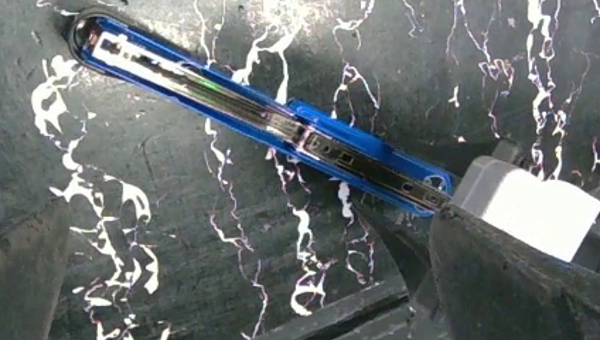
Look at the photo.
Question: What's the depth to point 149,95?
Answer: about 32.7 centimeters

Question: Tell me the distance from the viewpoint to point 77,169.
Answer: about 32.6 centimeters

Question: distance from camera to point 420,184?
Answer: about 40.7 centimeters

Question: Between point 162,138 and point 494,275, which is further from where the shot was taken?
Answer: point 162,138

